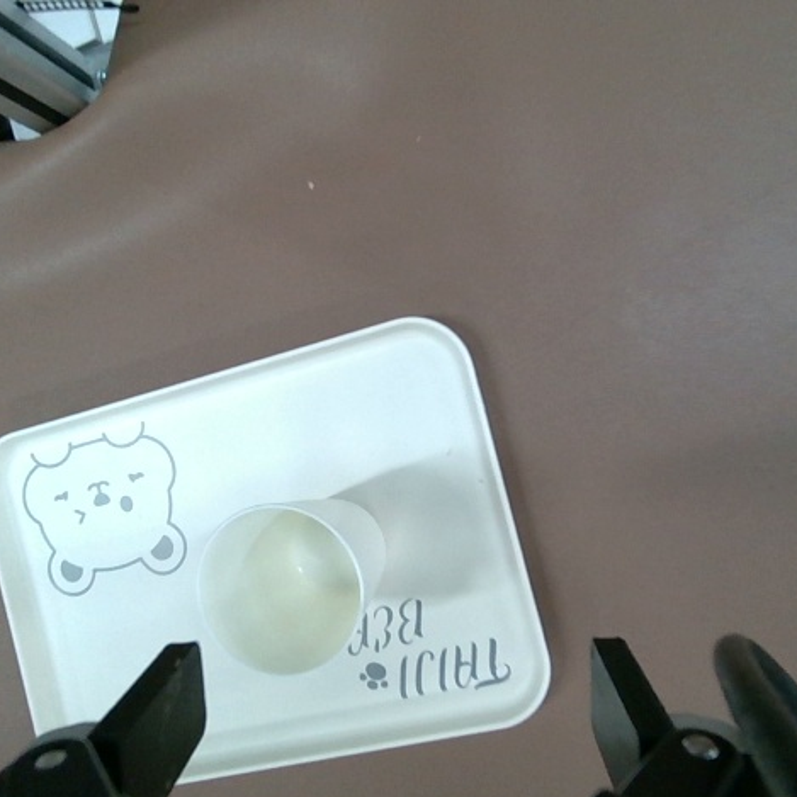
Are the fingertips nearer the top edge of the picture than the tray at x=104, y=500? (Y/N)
N
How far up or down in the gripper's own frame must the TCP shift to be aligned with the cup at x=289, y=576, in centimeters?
down: 6
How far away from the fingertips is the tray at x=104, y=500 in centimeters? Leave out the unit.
29
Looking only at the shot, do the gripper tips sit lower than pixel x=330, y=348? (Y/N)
Y
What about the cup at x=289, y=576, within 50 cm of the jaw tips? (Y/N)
Y
